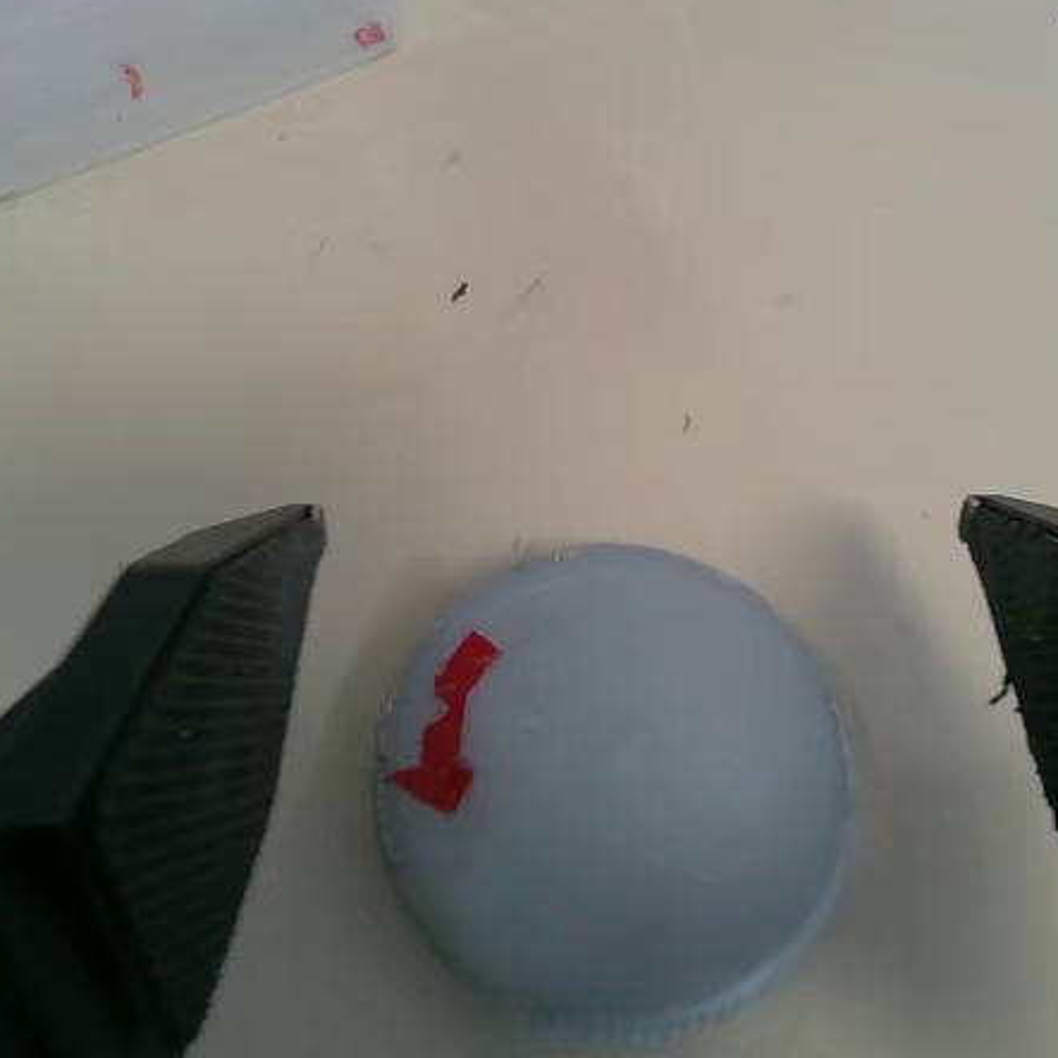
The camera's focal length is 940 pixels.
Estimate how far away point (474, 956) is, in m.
0.078
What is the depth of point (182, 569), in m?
0.073
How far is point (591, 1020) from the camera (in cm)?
7.8
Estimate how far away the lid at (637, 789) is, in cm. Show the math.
True size ≈ 4.5 cm
Edge pixels: (376, 789), (851, 789)
Size in pixels = 851 - 376 = 475 px
Depth = focal length × true size / size in pixels = 940 × 4.5 / 475 = 8.9 cm
